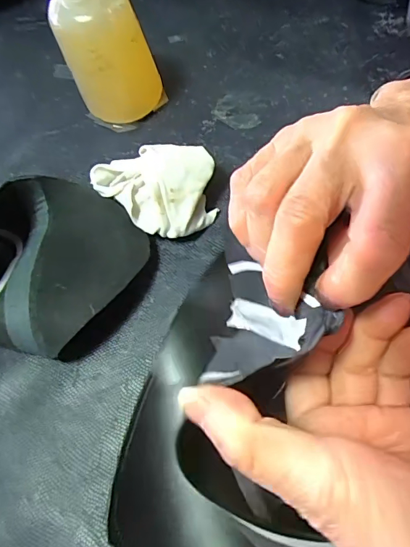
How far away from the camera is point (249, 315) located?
228mm

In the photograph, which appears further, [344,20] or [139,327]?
[344,20]

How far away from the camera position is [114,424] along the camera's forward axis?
27.8cm

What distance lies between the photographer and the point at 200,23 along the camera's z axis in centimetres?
37.8

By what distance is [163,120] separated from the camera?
1.152ft

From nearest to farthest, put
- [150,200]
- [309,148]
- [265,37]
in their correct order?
1. [309,148]
2. [150,200]
3. [265,37]

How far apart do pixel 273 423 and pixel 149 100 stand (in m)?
0.276

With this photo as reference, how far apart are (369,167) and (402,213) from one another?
2.2cm

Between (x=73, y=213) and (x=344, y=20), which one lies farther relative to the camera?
(x=344, y=20)

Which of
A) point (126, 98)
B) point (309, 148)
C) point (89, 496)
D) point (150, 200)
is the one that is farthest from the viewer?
point (126, 98)

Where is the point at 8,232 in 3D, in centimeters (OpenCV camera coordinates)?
(-13.9, -3.1, 32.4)

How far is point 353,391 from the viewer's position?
18.3 centimetres

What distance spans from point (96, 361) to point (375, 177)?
21.5 cm

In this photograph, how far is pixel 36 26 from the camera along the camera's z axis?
0.398 m

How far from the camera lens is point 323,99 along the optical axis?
0.336 m

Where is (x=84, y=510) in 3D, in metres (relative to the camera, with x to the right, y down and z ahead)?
(-0.064, 0.126, 0.264)

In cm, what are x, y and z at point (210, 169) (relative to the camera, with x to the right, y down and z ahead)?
(0.4, -7.3, 29.8)

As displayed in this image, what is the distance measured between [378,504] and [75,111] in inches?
13.54

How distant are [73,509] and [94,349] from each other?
0.085m

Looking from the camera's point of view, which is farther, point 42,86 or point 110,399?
point 42,86

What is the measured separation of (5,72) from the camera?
0.386 m

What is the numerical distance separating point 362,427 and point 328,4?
359mm

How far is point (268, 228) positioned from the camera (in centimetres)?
16.7
